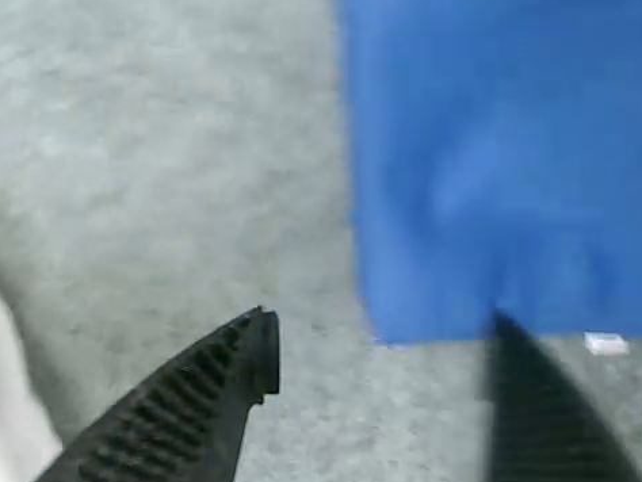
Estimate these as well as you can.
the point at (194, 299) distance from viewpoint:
25.3 centimeters
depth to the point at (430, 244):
22.7 centimeters
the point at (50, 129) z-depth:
24.1 centimeters
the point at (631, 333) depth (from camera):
23.7 centimeters
